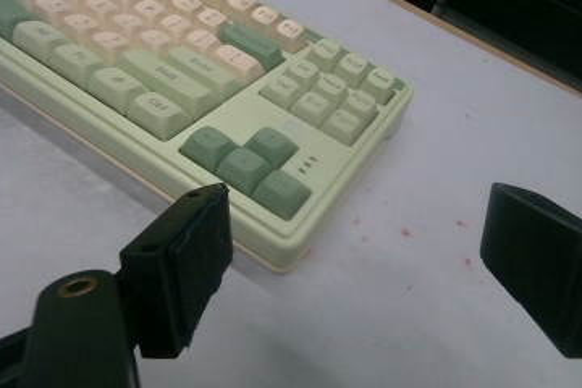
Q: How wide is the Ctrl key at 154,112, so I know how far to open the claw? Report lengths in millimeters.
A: It measures about 22 mm.
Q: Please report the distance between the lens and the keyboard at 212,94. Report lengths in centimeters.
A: Roughly 17.1 cm from the viewpoint.
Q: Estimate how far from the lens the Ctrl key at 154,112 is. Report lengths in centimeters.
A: That's 15.2 cm.
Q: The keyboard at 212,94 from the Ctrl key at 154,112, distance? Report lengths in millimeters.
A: It's about 30 mm.
